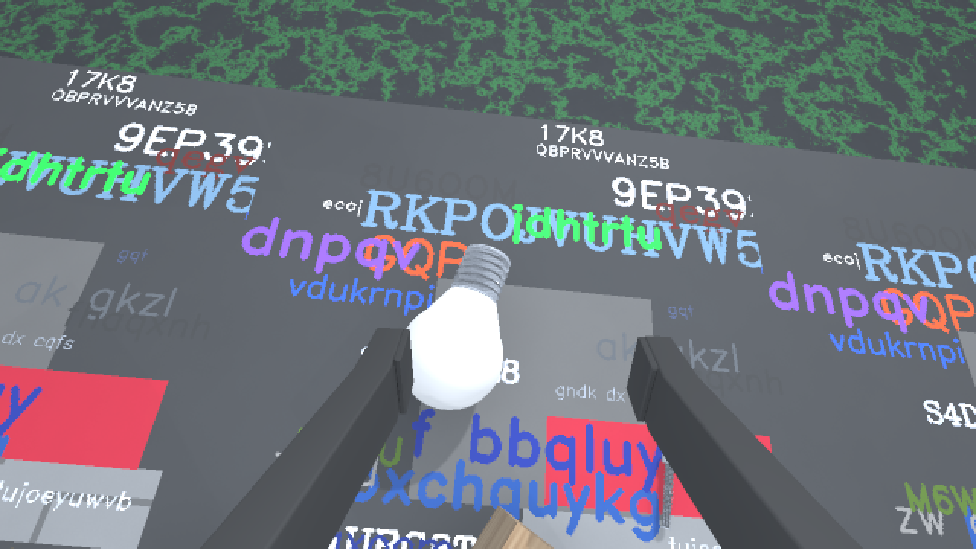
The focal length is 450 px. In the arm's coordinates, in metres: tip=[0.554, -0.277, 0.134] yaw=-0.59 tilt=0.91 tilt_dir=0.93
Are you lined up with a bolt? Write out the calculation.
Bolt: pixel (667, 494)
Where the gripper would land if lowered straight down: (495, 399)
Gap right in the picture ~ 0.085 m
Gap up in the picture ~ -0.042 m
Picture right, in the arm's axes = (cos(yaw), sin(yaw)) = (cos(-0.59), sin(-0.59)) = (0.831, -0.556)
Picture up, in the arm's axes = (-sin(yaw), cos(yaw)) = (0.556, 0.831)
Move = gap right * picture right + gap up * picture up = 0.085 * (0.831, -0.556) + (-0.042) * (0.556, 0.831) = (0.047, -0.082) m
Target = tip + move = (0.554, -0.277) + (0.047, -0.082) = (0.601, -0.359) m
Distance to move = sqrt(0.047**2 + (-0.082)**2) = 0.095 m
Lined up (within 0.02 m)? 0.095 >= 0.02, so no
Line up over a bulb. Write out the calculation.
Bulb: pixel (461, 334)
Where the gripper would land if lowered straight down: (495, 399)
Gap right in the picture ~ -0.020 m
Gap up in the picture ~ 0.020 m
Picture right, in the arm's axes = (cos(yaw), sin(yaw)) = (cos(-0.59), sin(-0.59)) = (0.831, -0.556)
Picture up, in the arm's axes = (-sin(yaw), cos(yaw)) = (0.556, 0.831)
Move = gap right * picture right + gap up * picture up = -0.020 * (0.831, -0.556) + 0.020 * (0.556, 0.831) = (-0.005, 0.028) m
Target = tip + move = (0.554, -0.277) + (-0.005, 0.028) = (0.549, -0.249) m
Distance to move = sqrt((-0.005)**2 + 0.028**2) = 0.028 m
Lined up already (within 0.02 m)? 0.028 >= 0.02, so no
